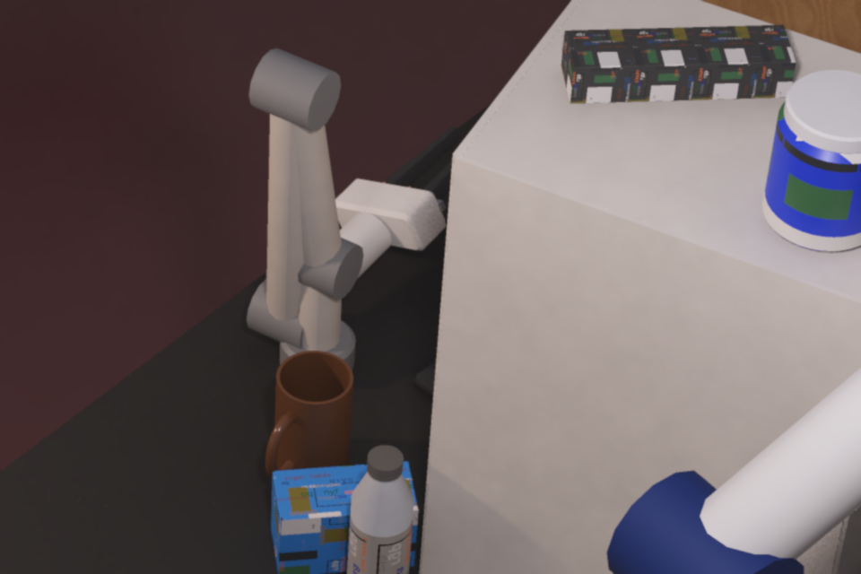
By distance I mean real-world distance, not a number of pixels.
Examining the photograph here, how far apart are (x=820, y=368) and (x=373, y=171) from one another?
191.0 centimetres

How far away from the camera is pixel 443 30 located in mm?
4315

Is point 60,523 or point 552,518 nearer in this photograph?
point 552,518

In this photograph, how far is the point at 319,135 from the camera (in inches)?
99.69

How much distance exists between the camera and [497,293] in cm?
231.8

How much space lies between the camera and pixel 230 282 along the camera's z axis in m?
3.89

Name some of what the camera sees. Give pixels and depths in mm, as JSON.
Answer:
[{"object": "box", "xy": [677, 64], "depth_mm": 2292}]

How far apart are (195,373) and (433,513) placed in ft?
1.17

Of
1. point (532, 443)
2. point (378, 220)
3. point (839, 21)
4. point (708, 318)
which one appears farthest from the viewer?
point (839, 21)

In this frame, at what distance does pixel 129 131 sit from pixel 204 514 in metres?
1.54

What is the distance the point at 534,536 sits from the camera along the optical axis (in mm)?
2472

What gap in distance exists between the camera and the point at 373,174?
4.07 metres

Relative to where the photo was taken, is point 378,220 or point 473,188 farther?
point 378,220

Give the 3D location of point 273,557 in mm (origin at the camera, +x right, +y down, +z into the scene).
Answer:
(-138, 238, 2603)

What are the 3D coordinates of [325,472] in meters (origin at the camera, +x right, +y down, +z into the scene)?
(-0.092, 0.161, 2.581)

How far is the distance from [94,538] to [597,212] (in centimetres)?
63.7

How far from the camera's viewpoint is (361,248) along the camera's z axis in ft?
8.84

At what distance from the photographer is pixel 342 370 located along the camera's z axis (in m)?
2.64
